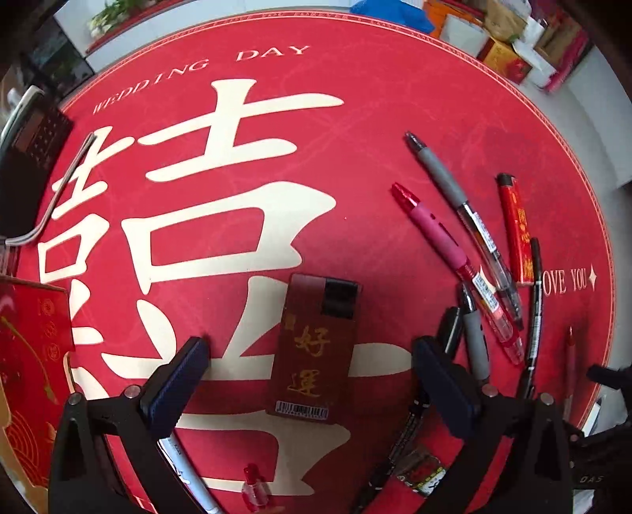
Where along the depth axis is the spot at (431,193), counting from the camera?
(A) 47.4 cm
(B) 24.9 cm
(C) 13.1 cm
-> C
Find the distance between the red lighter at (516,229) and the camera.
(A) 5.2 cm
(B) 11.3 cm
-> B
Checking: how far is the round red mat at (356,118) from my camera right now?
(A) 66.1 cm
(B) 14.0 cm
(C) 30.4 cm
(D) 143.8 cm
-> B
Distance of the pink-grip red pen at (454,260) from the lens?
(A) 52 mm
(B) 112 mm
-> B
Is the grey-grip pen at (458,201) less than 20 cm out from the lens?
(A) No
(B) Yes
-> B
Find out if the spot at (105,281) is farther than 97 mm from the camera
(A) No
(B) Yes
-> B
